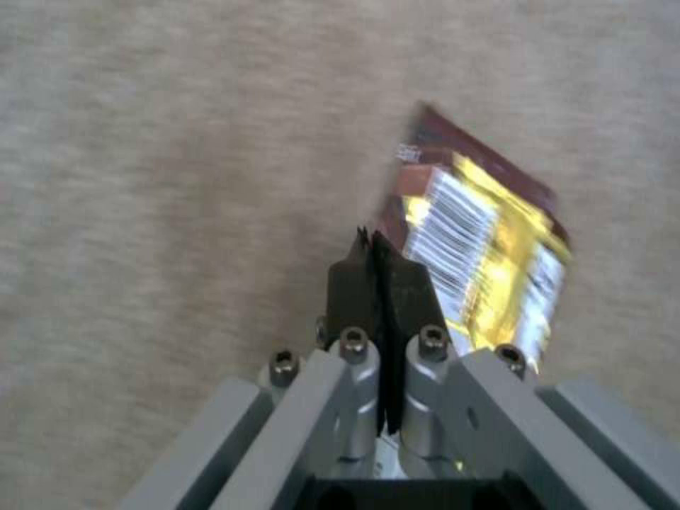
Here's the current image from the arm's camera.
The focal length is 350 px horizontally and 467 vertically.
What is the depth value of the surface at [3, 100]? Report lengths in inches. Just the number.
4.0
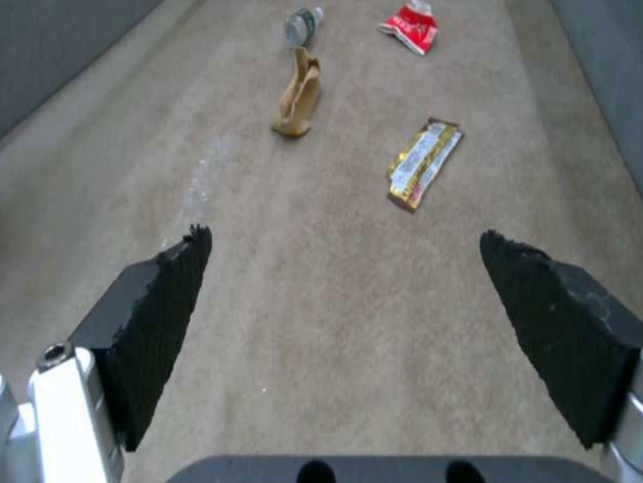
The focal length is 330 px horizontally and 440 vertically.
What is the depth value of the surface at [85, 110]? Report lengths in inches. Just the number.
30.6
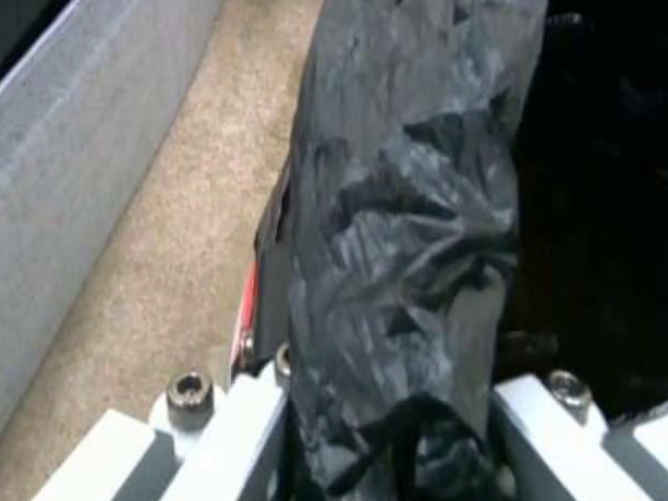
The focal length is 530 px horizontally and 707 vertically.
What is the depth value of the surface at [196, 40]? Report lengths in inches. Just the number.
25.9
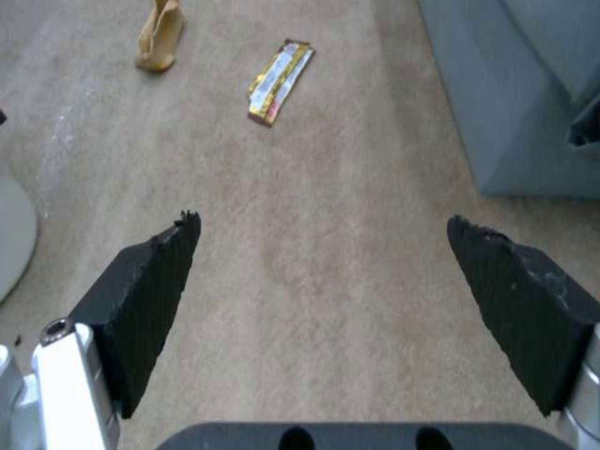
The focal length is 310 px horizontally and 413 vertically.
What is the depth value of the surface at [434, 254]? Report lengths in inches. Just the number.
17.7
